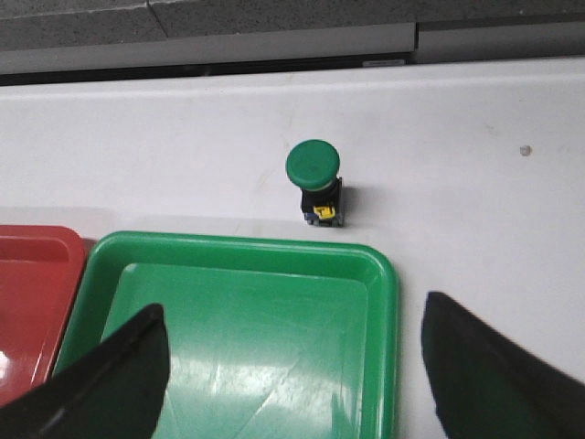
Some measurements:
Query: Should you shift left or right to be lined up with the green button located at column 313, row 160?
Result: Right
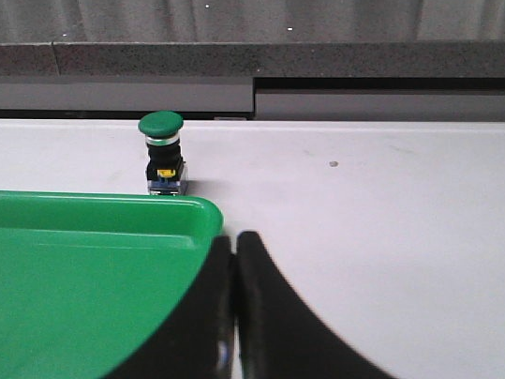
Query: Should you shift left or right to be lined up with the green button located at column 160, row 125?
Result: Left
